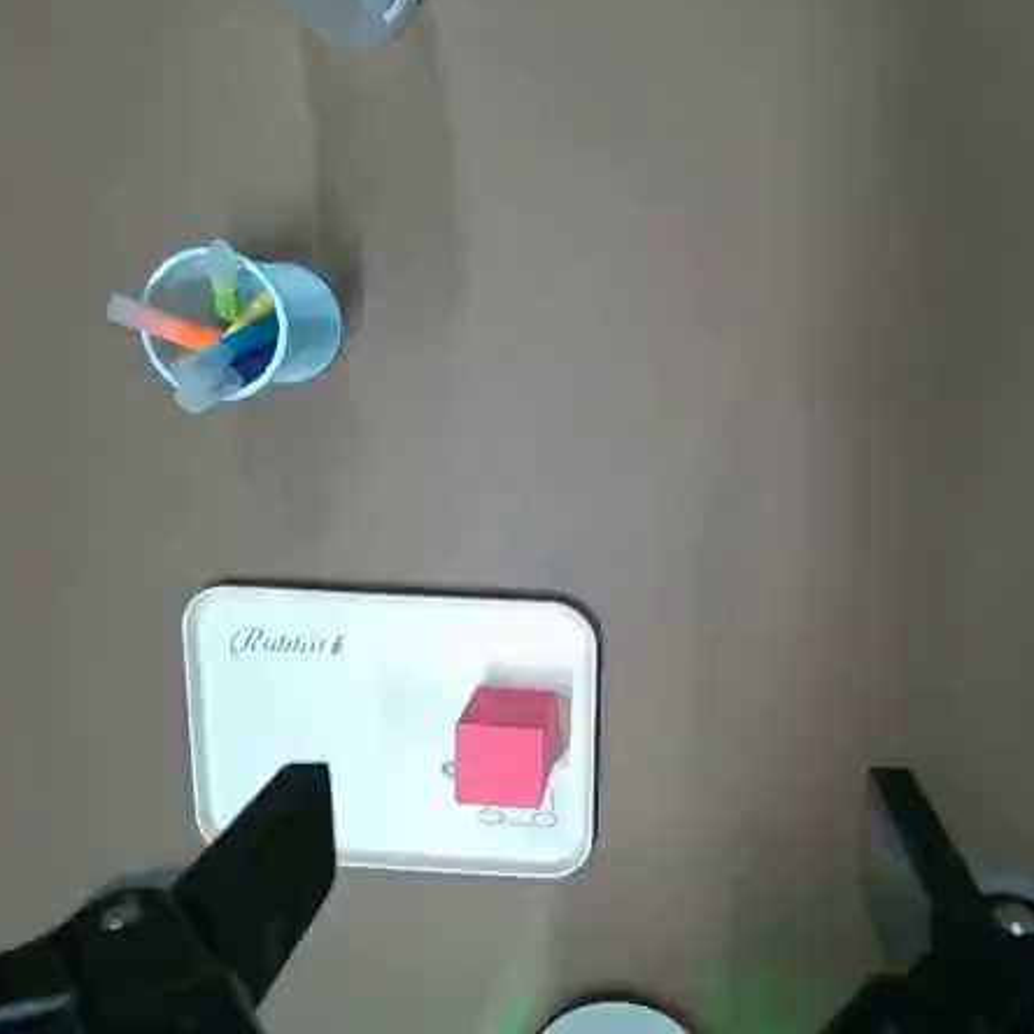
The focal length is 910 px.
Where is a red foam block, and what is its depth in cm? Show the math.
Location: (511, 741)
Opposite edges: (502, 808), (514, 688)
Size in pixels = √((514 - 502)² + (808 - 688)²) = 121 px
Physical size ≈ 8.4 cm
Distance from the camera = focal length · physical size / size in pixels = 910 · 8.4 / 121 = 63.2 cm
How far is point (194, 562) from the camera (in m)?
0.662
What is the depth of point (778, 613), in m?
0.651
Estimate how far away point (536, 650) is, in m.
0.662
